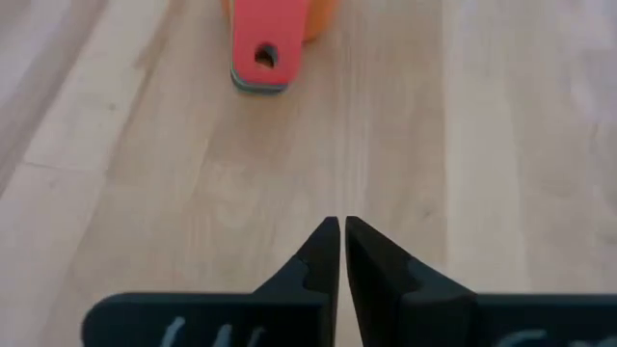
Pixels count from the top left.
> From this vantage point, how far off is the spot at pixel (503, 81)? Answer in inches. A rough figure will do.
8 in or so.
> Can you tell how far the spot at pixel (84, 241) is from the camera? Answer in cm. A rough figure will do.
The camera is 15 cm from the spot at pixel (84, 241).
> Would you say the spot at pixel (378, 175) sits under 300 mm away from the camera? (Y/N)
Y
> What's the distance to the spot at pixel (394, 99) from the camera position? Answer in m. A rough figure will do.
It's 0.20 m away.
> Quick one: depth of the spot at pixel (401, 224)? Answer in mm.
Its depth is about 169 mm.
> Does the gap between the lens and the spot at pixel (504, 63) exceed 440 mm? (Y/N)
N
